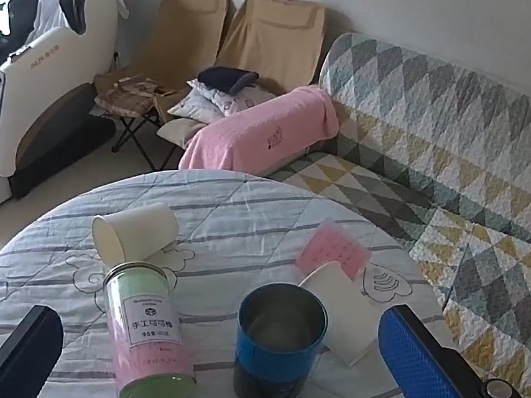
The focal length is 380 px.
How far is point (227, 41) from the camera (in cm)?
177.6
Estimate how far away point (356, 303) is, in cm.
33.8
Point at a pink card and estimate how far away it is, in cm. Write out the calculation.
Pixel: (327, 244)
Edges: (309, 240), (356, 276)
Size in pixels = √((356 - 309)² + (276 - 240)²) = 59 px
Real size ≈ 6.5 cm
Depth = focal length · real size / size in pixels = 380 · 6.5 / 59 = 41.9 cm
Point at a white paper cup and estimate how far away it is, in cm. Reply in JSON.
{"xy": [127, 236], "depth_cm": 41.1}
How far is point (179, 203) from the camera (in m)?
0.554
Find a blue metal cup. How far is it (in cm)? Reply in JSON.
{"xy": [283, 320], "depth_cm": 27.1}
